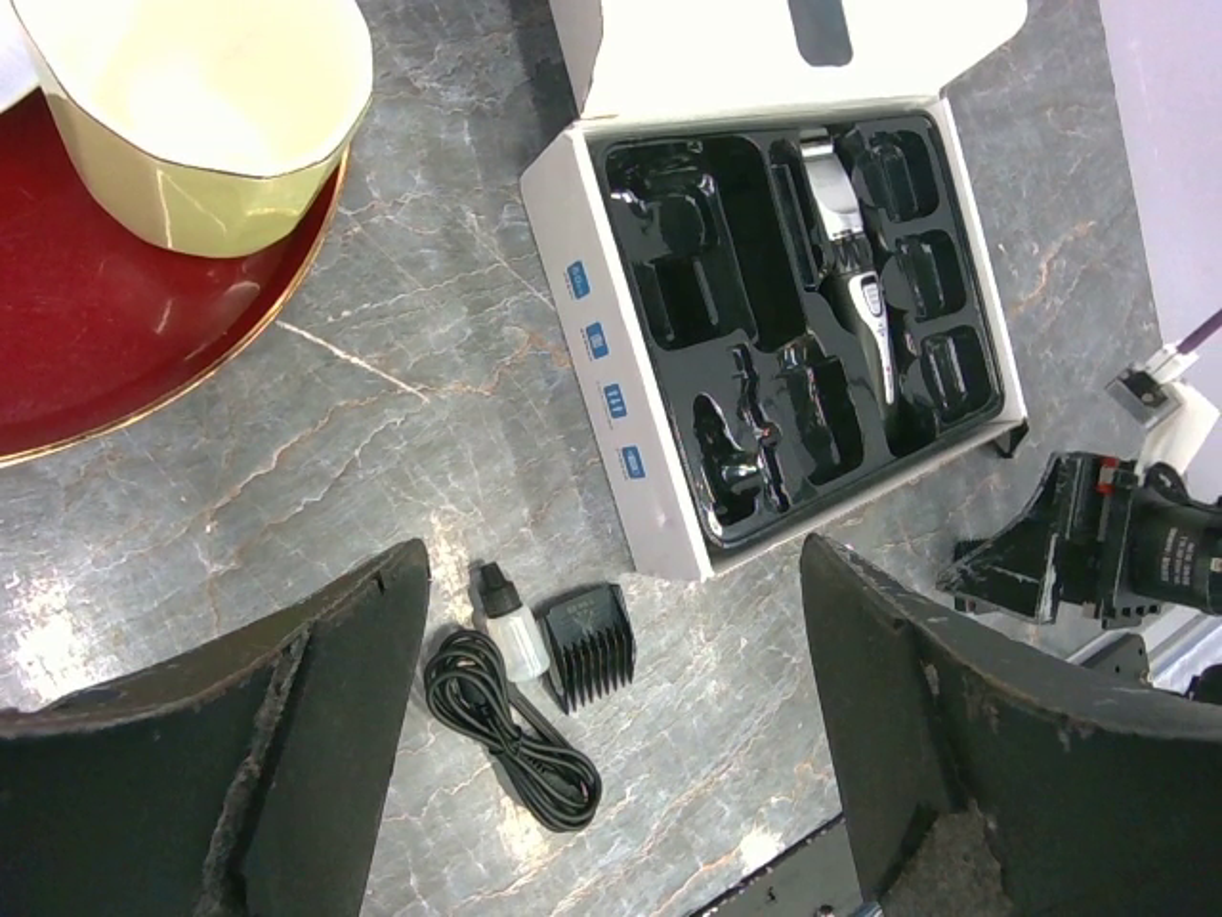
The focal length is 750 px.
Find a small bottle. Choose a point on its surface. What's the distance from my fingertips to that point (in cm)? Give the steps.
Where the fingertips would meet: at (613, 554), depth ~ 14.9 cm
Small bottle: at (516, 631), depth ~ 33.3 cm
Ahead = object depth - fingertip depth = 33.3 - 14.9 = 18.4 cm
Right of the fingertips ~ -4.5 cm
Down from the fingertips ~ 5.7 cm
Distance = sqrt(ahead**2 + right**2 + down**2) = sqrt(18.4**2 + (-4.5)**2 + 5.7**2) = 19.8 cm
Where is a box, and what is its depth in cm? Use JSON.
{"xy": [676, 77], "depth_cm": 34.0}
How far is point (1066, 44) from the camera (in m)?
0.647
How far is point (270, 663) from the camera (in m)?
0.085
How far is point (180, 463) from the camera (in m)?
0.286
